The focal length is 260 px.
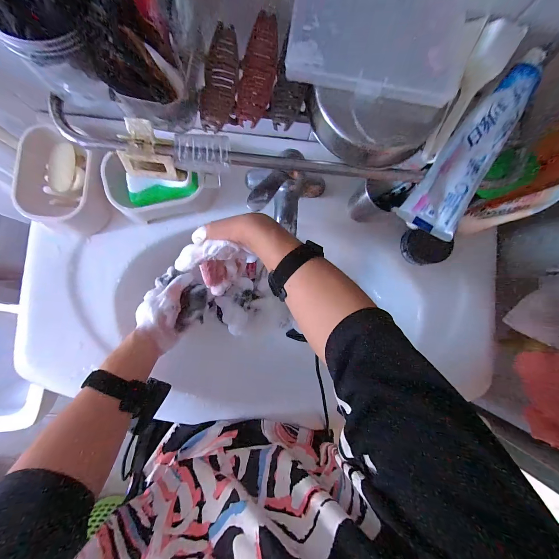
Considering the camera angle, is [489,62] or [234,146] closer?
[489,62]

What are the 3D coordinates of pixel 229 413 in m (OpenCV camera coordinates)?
(-0.107, 0.287, 0.556)

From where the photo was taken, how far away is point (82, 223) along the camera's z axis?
409mm

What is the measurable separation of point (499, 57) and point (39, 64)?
385 millimetres

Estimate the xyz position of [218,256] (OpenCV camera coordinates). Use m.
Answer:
(-0.079, -0.029, 0.335)

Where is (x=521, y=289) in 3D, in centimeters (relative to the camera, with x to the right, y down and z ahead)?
(43.8, 1.8, 46.8)

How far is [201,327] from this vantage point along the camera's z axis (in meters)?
0.539

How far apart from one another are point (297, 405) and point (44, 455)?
0.412m

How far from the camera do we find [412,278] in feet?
1.553

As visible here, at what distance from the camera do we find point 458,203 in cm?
25.2

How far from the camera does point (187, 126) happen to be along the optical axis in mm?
246

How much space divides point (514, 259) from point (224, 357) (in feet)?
1.952

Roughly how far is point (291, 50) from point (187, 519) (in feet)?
1.413

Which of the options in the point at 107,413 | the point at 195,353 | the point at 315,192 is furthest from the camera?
the point at 195,353

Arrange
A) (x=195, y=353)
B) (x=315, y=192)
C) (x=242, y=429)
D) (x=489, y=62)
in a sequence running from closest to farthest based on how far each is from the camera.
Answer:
(x=489, y=62), (x=242, y=429), (x=315, y=192), (x=195, y=353)

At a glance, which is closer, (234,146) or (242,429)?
(234,146)

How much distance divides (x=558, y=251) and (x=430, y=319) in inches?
8.39

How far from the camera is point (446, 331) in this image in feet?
1.580

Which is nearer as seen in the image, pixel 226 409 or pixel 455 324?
pixel 455 324

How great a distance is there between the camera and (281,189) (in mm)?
409

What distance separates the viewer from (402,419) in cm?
22.3

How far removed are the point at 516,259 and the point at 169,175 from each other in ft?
1.929

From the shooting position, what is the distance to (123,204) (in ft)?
1.300
